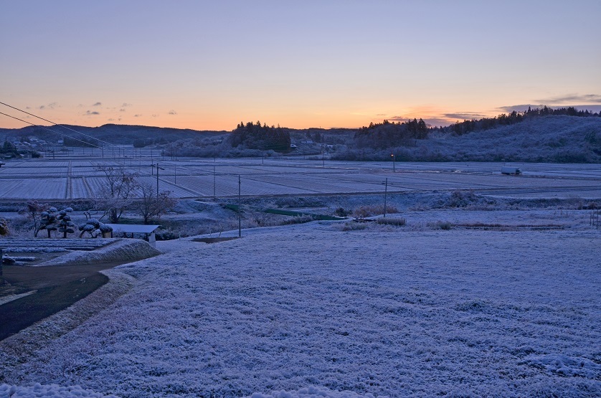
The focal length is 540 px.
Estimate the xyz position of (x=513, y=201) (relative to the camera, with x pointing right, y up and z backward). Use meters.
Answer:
(16.32, -0.22, -41.31)

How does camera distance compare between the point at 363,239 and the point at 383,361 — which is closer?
the point at 383,361

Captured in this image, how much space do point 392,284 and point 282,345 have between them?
4529 millimetres

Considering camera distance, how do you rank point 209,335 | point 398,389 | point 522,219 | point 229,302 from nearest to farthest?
point 398,389, point 209,335, point 229,302, point 522,219

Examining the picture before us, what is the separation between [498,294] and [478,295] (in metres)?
0.46

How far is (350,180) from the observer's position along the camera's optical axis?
61094 mm

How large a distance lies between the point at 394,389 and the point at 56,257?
11200 mm

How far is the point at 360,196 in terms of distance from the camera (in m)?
44.9

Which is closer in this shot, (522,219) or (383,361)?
(383,361)

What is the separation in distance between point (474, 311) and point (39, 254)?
11.7m

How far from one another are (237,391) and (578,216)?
2711 cm

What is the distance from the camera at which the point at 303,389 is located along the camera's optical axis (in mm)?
6172

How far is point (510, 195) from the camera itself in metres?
46.2

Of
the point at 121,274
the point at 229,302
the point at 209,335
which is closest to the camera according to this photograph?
the point at 209,335

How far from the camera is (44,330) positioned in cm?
817

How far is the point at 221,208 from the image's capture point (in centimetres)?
3838

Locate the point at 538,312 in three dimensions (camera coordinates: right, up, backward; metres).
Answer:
(4.21, -2.00, -9.49)

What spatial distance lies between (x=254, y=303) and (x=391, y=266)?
4.90m

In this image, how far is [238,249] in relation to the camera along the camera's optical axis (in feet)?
55.4

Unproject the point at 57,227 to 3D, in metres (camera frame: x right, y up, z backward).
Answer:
(-9.93, -1.17, -22.02)

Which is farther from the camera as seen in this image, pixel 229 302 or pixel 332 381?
pixel 229 302

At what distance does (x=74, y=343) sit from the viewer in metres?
7.77

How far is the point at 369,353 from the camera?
24.7ft
